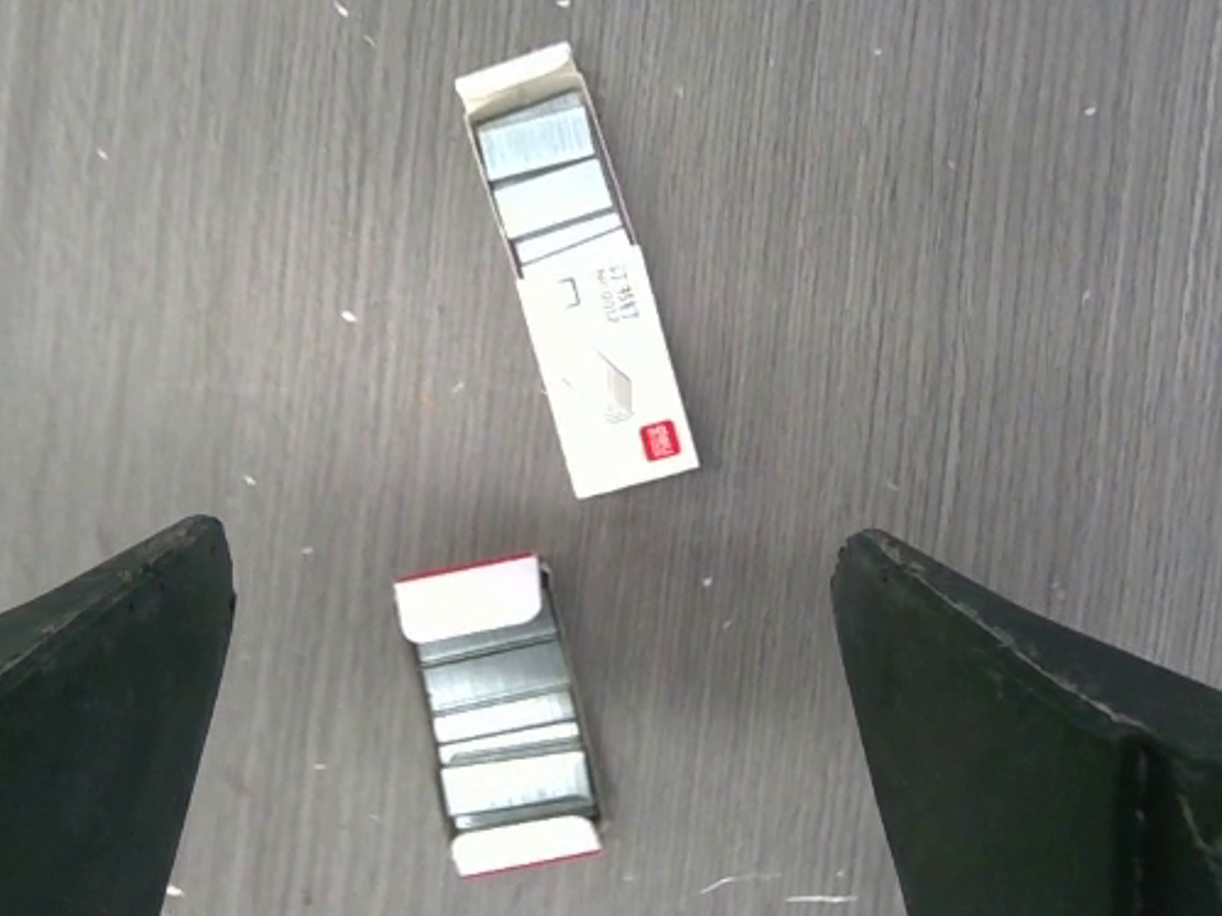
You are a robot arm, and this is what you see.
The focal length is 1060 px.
> How far from the camera would you say the red logo is (inches)? Reply in plain English.
9.7 inches.
> Measured side to side, is the small white staple box at [588, 302] larger than 1.6 inches? Write 1 for yes and 0 for no.
0
> How far does the small white staple box at [588, 302] sit from the red logo at [659, 437] (inches)? Reply in plain English.
The distance is about 1.4 inches.
> how long is the thing, the small white staple box at [588, 302]
(in inches) Reply in plain English.
Best guess, 4.1 inches.
